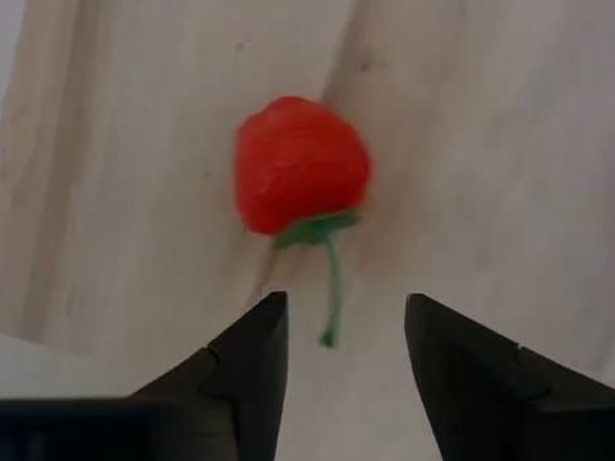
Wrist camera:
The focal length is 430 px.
Would a 40 mm advance of the TCP along its approach vector fall short of the red strawberry at (301,164)? Yes or no?
no
In the gripper frame, where vertically is the red strawberry at (301,164) compared with the gripper's line of pointing, in mm? Tell me briefly.
A correction of 36 mm up.
Left or right of the claw is the red strawberry at (301,164)? Tell me briefly.
Left, I think.
